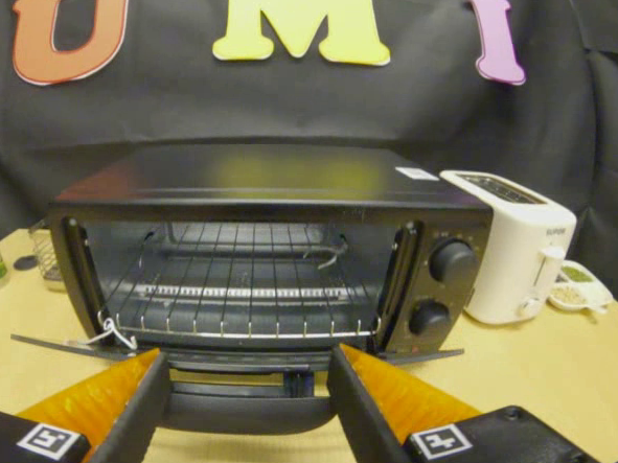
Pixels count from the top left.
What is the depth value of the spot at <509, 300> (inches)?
Around 13.7 in.
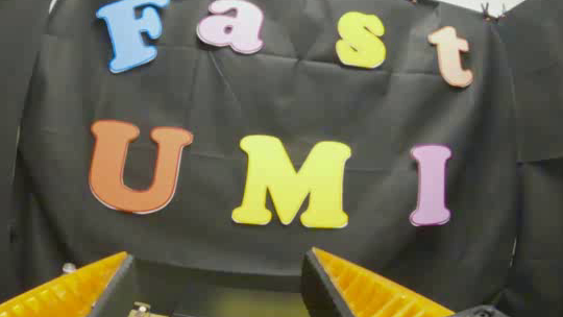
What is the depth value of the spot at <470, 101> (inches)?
Around 44.5 in.
